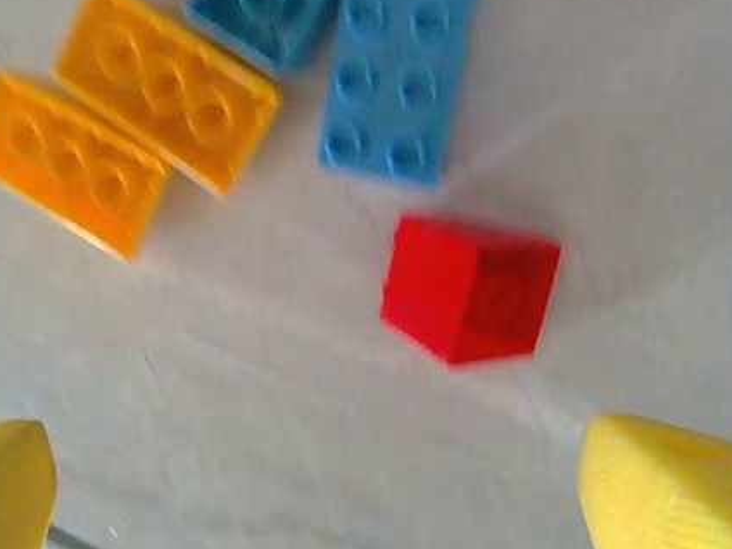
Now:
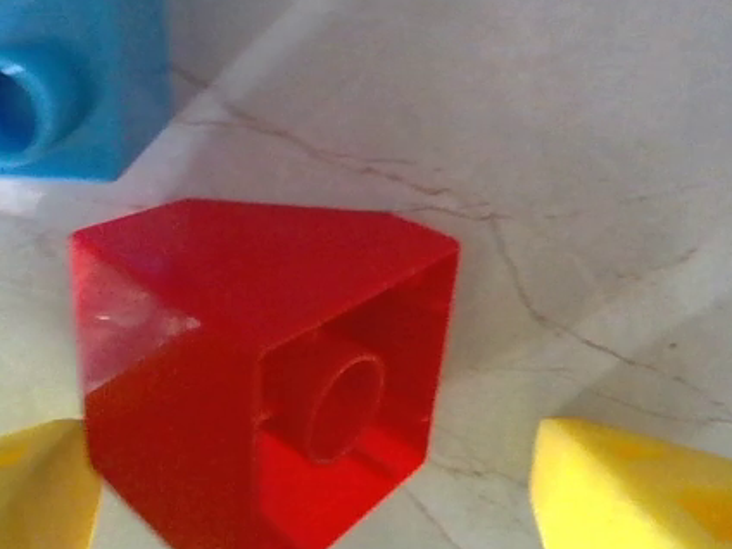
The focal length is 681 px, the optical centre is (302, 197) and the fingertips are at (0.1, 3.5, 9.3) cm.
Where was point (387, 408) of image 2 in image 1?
[519, 312]
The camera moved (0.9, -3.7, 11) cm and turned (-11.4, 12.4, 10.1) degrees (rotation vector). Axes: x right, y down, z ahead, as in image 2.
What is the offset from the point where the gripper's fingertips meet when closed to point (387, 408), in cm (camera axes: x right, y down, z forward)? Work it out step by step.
Same point in image 1: (519, 312)
Lens distortion: small
Without the rotation = (519, 312) rotated by (11.4, -12.4, -10.1) degrees = (368, 149)
Parallax in y = 149 - 408 = -259 px
Pixels from centre = 149 - 197 = -48 px
Depth = (focal length * move down - pixels from centre * move ahead) / parallax = (681 * (-3.7) - (-48) * 11) / (-259) = (-2519.7 - (-528)) / (-259) = -1991.7 / (-259) = 7.7 cm
Right of the camera = (x - centre x) * depth / focal length = (387 - 302) * 7.7 / 681 = 1.0 cm
Down from the camera = (y - centre y) * depth / focal length = (408 - 197) * 7.7 / 681 = 2.4 cm
Offset = (right, down, depth) - fingertips = (1.0, 2.4, 7.7) - (0.1, 3.5, 9.3) = (0.9, -1.1, -1.6) cm
If I closed now, would that point be between the fingertips? maybe
